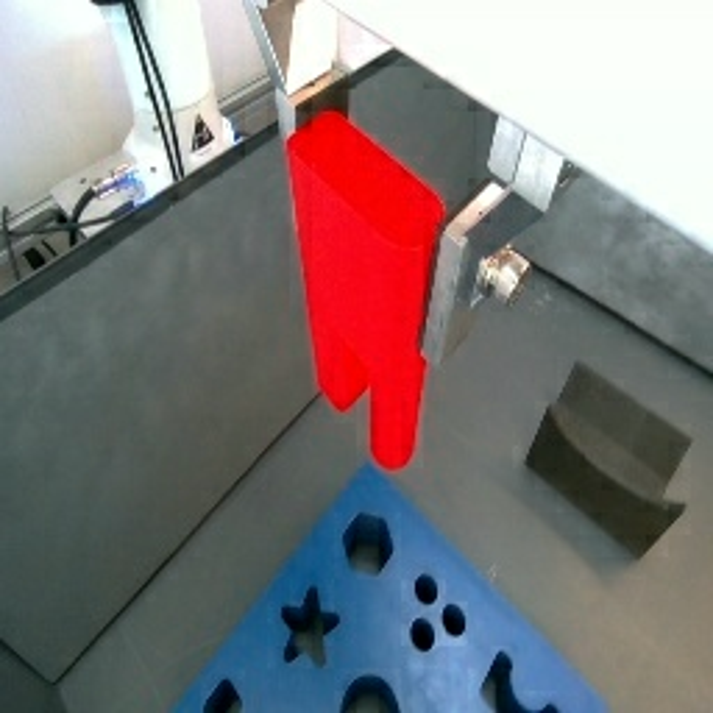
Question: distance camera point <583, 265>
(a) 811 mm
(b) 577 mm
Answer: b

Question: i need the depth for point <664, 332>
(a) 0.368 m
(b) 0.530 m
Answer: b

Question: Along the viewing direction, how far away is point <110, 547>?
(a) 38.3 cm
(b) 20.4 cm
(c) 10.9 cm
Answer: a

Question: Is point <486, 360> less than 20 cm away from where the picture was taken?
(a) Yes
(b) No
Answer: b

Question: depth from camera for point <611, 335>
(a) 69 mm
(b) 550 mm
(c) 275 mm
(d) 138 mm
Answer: b

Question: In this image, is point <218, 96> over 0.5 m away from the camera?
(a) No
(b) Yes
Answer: b

